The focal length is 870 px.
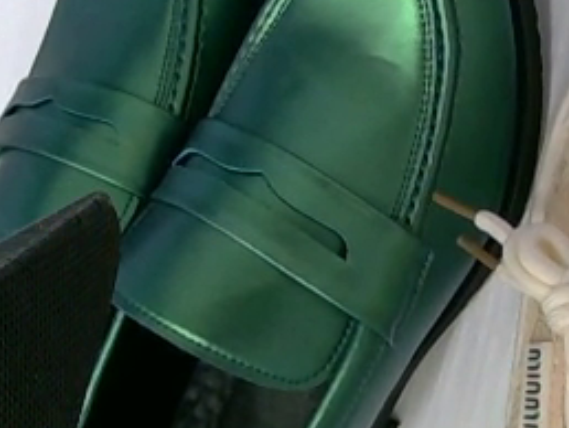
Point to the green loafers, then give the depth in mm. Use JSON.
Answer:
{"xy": [320, 23], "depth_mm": 261}

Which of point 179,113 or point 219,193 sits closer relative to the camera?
point 219,193

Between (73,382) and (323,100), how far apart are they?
0.469 ft

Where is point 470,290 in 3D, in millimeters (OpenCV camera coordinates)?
(62, 25, 289)

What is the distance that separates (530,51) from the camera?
0.870ft

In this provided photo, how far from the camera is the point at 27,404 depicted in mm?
118

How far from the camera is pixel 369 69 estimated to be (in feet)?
0.833

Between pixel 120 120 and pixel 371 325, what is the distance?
10.6 cm

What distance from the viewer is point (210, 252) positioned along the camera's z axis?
0.836 ft

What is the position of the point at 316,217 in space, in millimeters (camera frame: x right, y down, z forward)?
(10, 1, 251)

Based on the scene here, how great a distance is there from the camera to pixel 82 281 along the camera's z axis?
135mm

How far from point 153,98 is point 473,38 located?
10.8cm

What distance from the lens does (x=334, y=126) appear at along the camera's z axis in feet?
0.837

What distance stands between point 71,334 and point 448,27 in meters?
0.158

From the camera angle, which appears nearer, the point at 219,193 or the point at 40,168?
the point at 219,193

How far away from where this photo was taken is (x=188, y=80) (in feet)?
0.962

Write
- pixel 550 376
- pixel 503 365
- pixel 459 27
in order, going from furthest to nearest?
pixel 503 365 > pixel 459 27 > pixel 550 376

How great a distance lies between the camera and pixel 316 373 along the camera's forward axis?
256 mm
